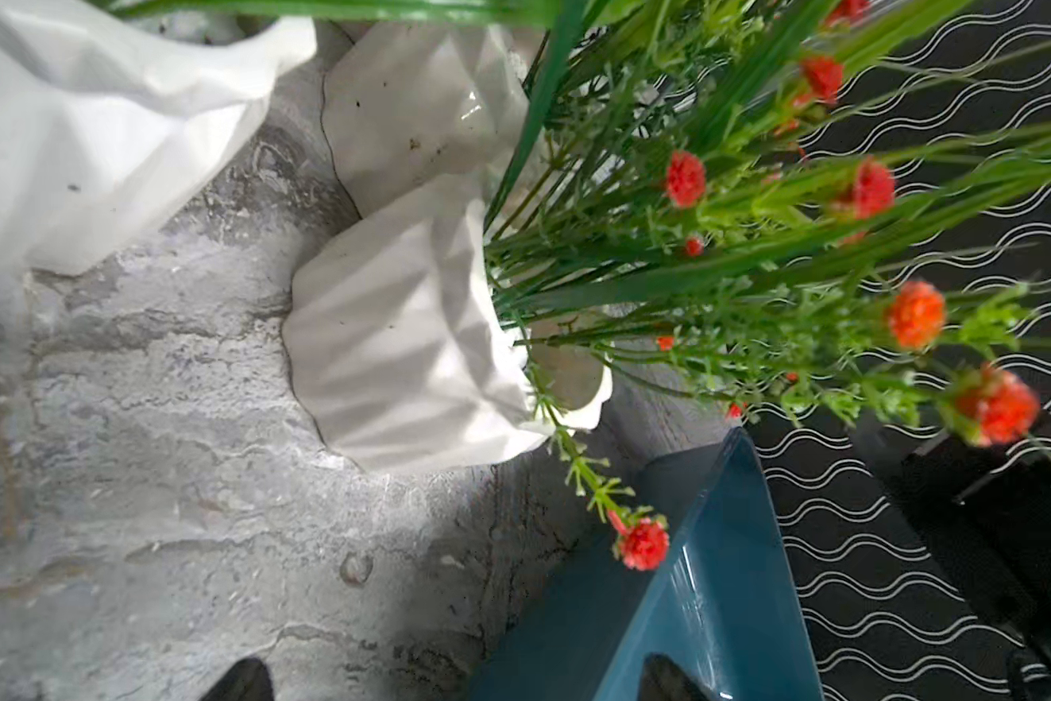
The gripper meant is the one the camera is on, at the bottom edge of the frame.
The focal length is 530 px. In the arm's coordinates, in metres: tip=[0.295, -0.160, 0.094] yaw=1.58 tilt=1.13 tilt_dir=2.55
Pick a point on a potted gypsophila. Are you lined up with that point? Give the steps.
Potted gypsophila: at (704, 257)
Where the gripper would land if lowered vertically: (220, 667)
Gap right in the picture ≈ 0.027 m
Gap up in the picture ≈ 0.080 m
Picture right, in the arm's axes = (cos(yaw), sin(yaw)) = (cos(1.58), sin(1.58)) = (-0.009, 1.000)
Picture up, in the arm's axes = (-sin(yaw), cos(yaw)) = (-1.000, -0.009)
Move = gap right * picture right + gap up * picture up = 0.027 * (-0.009, 1.000) + 0.080 * (-1.000, -0.009) = (-0.080, 0.026) m
Goal = tip + move = (0.295, -0.160) + (-0.080, 0.026) = (0.215, -0.134) m
Length of the move = sqrt((-0.080)^2 + 0.026^2) = 0.084 m
Lined up (within 0.02 m)? 0.084 >= 0.02, so no
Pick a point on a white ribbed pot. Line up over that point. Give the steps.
White ribbed pot: at (413, 386)
Where the gripper would land if lowered vertically: (220, 667)
Gap right in the picture ≈ 0.021 m
Gap up in the picture ≈ 0.071 m
Picture right, in the arm's axes = (cos(yaw), sin(yaw)) = (cos(1.58), sin(1.58)) = (-0.009, 1.000)
Picture up, in the arm's axes = (-sin(yaw), cos(yaw)) = (-1.000, -0.009)
Move = gap right * picture right + gap up * picture up = 0.021 * (-0.009, 1.000) + 0.071 * (-1.000, -0.009) = (-0.071, 0.020) m
Goal = tip + move = (0.295, -0.160) + (-0.071, 0.020) = (0.224, -0.140) m
Length of the move = sqrt((-0.071)^2 + 0.020^2) = 0.074 m
Lined up before the move (within 0.02 m)? 0.074 >= 0.02, so no
